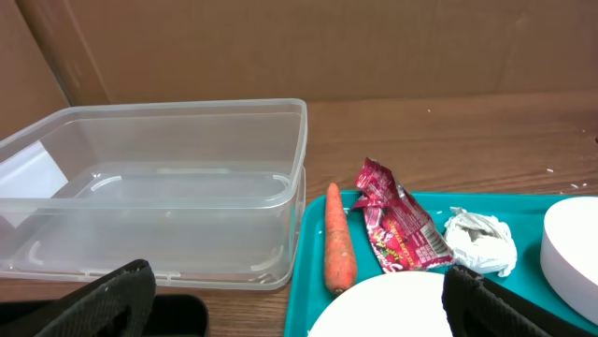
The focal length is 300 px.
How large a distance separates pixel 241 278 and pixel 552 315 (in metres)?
0.248

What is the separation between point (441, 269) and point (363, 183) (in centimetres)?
10.6

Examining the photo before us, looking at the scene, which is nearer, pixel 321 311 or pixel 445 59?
pixel 321 311

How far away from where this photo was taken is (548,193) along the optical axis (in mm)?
350

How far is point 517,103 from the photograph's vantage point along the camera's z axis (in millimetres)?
548

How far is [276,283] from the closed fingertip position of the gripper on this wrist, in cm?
18.5

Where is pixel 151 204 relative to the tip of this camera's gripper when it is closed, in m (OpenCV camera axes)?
(-0.107, -0.008, 0.125)

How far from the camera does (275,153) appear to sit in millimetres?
396

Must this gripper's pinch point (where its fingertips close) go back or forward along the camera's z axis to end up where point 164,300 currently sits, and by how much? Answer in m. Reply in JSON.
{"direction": "forward", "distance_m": 0.130}

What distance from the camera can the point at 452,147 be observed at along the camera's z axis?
0.444 m

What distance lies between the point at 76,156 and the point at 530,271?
0.527m

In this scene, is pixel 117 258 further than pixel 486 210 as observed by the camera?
No

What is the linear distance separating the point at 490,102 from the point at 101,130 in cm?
63.9

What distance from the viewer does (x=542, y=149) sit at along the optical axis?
0.424 meters

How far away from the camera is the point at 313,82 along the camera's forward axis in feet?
1.964

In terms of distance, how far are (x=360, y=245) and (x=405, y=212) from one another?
5.6cm

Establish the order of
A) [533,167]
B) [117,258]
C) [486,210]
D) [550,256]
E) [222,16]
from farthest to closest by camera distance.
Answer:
[222,16] > [533,167] > [486,210] > [117,258] > [550,256]

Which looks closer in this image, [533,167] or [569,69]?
[533,167]

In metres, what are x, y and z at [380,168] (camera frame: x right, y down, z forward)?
(0.082, 0.000, 0.307)

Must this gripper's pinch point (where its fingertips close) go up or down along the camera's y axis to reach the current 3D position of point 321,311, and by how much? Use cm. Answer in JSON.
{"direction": "down", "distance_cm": 8.3}

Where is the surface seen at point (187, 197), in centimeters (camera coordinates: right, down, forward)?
(-14.4, 3.5, 38.7)

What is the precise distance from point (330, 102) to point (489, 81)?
30.6cm

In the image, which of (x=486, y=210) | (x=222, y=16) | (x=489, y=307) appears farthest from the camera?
(x=222, y=16)

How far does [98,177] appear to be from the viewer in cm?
42.3

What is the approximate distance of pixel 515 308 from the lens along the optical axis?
0.066 meters

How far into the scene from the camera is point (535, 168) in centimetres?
39.0

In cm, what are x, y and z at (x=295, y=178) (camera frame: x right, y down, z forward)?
(-0.3, 0.7, 22.9)
